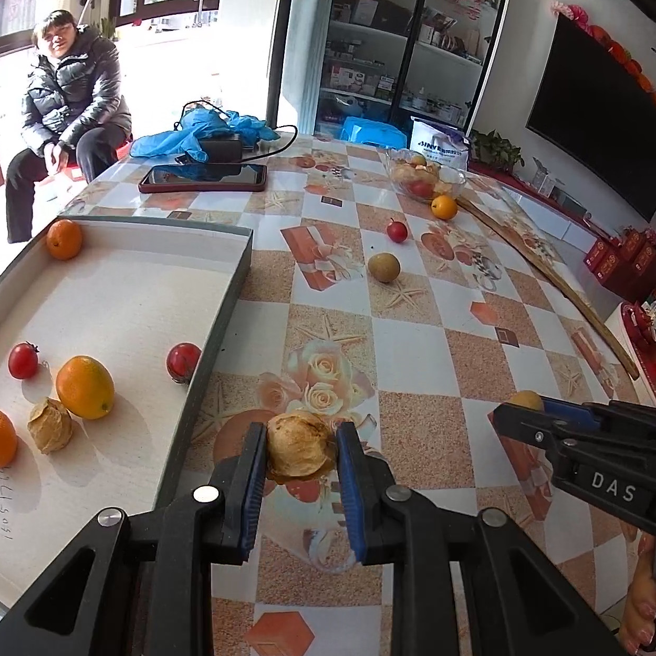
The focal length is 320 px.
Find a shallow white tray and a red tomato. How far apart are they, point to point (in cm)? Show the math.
Shallow white tray: at (143, 288), depth ≈ 22.8 cm
Red tomato: at (184, 356), depth ≈ 17.3 cm
Difference in the image plane ≈ 7.8 cm
Depth difference = 22.8 - 17.3 = 5.5 cm
Distance = sqrt(difference in the image plane^2 + depth difference^2) = sqrt(7.8^2 + 5.5^2) = 9.5 cm
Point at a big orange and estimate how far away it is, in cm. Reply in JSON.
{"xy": [85, 387], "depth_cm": 14.1}
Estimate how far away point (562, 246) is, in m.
1.758
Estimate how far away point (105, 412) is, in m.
0.151
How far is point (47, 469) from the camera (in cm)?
13.3
